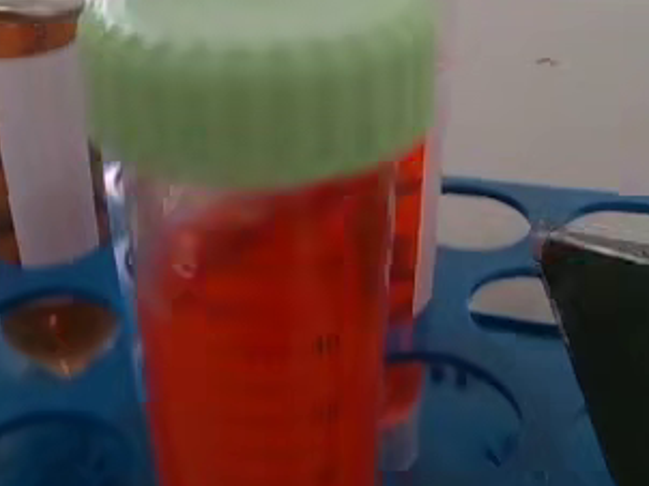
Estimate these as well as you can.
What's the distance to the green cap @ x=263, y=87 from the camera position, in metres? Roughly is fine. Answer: 0.07 m.
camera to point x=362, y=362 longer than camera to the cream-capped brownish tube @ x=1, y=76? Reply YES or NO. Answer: NO.
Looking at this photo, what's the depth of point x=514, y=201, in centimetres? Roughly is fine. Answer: 20 cm.
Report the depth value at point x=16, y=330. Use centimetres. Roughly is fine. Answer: 16 cm.
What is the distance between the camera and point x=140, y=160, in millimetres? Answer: 79 mm.
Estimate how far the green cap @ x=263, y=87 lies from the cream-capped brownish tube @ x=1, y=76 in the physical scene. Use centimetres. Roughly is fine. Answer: 10 cm.
